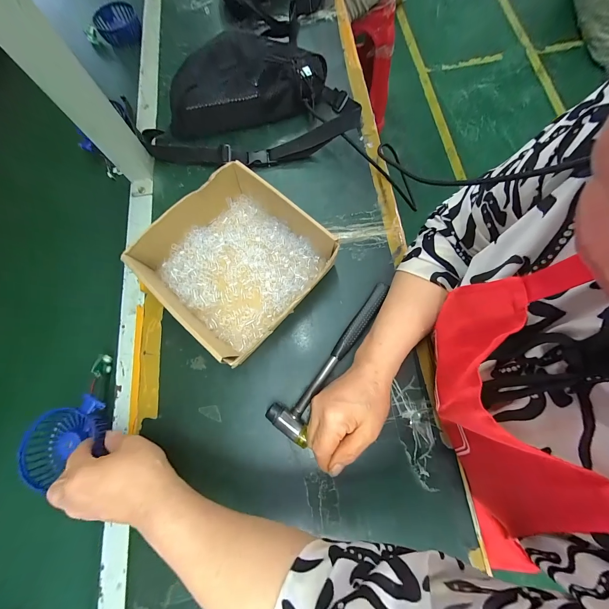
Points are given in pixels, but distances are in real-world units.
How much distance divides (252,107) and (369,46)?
3.799 feet

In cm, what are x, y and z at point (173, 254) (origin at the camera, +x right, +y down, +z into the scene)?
(-19.2, -7.3, 37.8)

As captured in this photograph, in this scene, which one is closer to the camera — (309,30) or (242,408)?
(242,408)

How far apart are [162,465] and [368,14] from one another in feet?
4.208

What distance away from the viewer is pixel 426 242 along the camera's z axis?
0.324 meters

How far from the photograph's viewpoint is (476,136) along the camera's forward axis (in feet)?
4.146

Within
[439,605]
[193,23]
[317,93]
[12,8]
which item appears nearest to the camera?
[439,605]

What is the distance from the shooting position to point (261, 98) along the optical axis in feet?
1.388

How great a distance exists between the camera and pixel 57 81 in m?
0.292

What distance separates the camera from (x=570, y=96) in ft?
4.439

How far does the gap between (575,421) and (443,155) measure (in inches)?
60.76

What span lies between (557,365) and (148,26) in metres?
0.797

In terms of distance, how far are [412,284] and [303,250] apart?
0.156 meters

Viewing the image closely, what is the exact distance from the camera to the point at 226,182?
1.256 feet

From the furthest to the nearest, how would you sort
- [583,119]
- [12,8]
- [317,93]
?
[317,93]
[12,8]
[583,119]

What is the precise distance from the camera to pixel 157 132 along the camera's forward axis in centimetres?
43.7

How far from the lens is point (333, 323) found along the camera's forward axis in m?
0.371

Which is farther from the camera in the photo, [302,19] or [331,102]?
[302,19]

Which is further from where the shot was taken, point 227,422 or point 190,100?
point 190,100

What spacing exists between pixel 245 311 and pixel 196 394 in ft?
0.418

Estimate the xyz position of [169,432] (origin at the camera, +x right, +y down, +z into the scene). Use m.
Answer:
(-0.171, 0.162, 0.327)

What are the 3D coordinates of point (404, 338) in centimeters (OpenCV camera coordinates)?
(12.1, 4.1, 31.2)

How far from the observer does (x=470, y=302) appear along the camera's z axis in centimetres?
25.5
